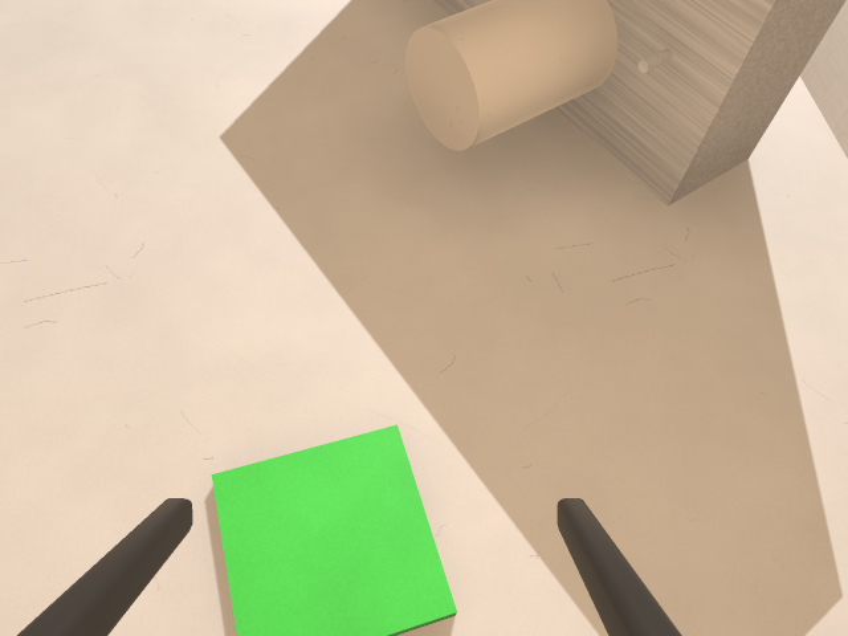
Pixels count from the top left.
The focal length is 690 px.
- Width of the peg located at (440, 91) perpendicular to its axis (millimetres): 43
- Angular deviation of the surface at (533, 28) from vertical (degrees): 65
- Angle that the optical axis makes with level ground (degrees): 57
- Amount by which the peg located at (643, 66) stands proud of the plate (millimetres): 12
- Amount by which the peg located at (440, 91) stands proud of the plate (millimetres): 62
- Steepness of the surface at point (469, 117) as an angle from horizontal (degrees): 90
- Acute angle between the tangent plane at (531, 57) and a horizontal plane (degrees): 48
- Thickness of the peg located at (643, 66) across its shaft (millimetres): 4
